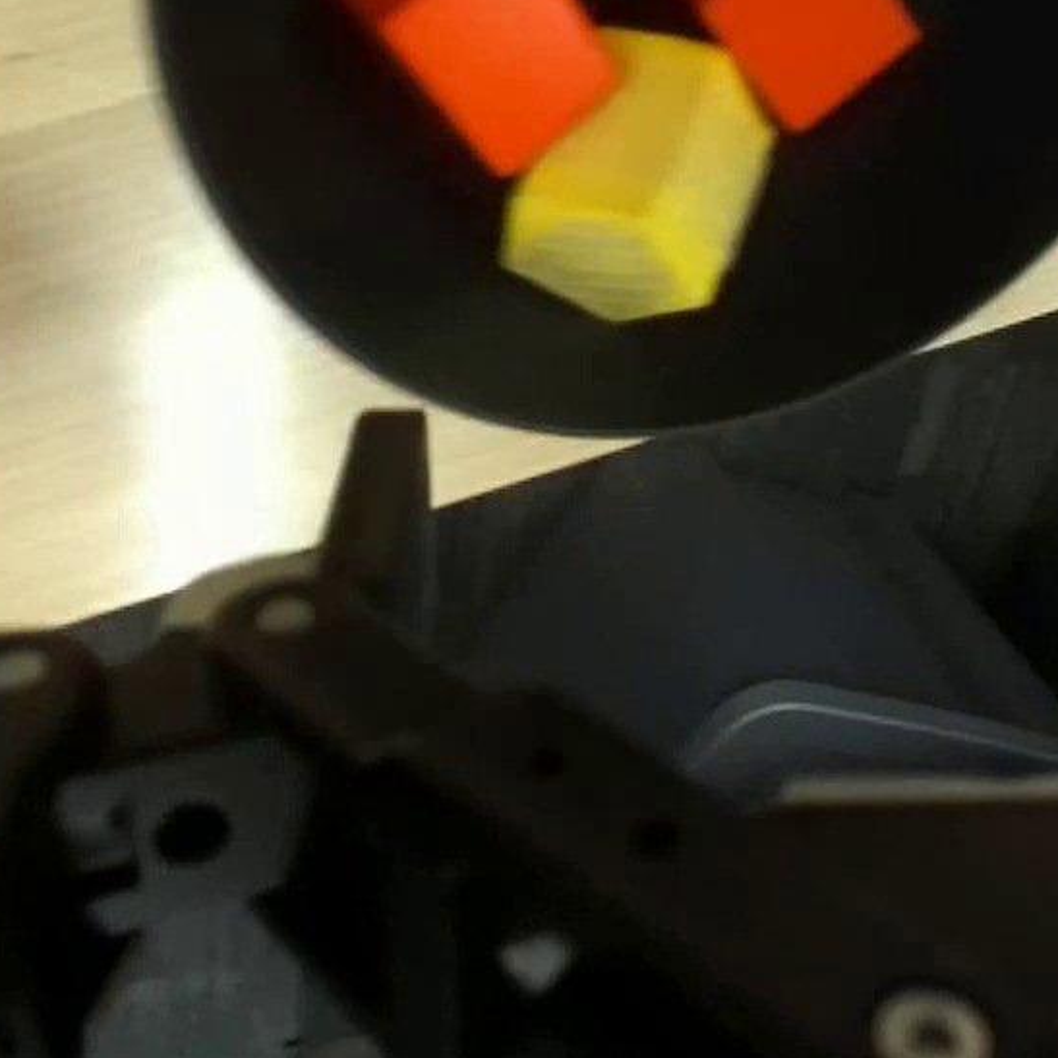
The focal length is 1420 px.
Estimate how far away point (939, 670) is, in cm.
140.6
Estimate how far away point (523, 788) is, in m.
0.09
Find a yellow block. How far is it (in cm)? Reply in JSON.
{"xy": [633, 204], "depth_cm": 24.1}
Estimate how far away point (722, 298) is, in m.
0.28
